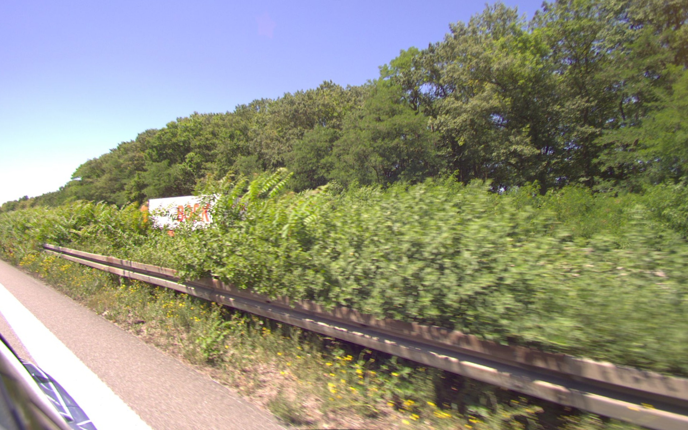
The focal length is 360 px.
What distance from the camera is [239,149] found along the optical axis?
60989 mm

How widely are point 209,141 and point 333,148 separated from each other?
35911mm

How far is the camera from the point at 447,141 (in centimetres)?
4301

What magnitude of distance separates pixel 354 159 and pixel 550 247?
37.2m

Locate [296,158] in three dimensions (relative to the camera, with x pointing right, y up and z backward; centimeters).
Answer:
(-519, 661, -4379)

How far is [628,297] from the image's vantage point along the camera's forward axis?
197 centimetres

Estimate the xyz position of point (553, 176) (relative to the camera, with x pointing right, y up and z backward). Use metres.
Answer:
(20.25, 3.46, -33.66)

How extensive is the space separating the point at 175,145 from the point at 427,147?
56.0 meters

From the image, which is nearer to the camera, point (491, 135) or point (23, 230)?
point (23, 230)

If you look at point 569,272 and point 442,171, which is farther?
point 442,171

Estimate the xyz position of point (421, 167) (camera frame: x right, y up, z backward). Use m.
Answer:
(9.31, 5.04, -40.03)

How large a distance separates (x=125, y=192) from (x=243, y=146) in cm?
3340

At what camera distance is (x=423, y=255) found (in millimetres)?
2870

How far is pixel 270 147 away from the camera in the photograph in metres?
54.0

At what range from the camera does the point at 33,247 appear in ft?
37.5

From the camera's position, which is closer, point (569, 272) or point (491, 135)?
point (569, 272)

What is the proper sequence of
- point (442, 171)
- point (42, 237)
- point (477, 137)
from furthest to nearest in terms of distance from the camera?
point (442, 171), point (477, 137), point (42, 237)

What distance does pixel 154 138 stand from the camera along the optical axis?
73.4m

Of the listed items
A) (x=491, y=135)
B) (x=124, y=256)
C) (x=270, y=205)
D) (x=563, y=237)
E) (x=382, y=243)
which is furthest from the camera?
(x=491, y=135)

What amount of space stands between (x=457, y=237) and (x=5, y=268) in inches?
557

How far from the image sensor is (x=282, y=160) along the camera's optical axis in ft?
163

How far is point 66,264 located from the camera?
917 centimetres

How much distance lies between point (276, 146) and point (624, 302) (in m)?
53.7
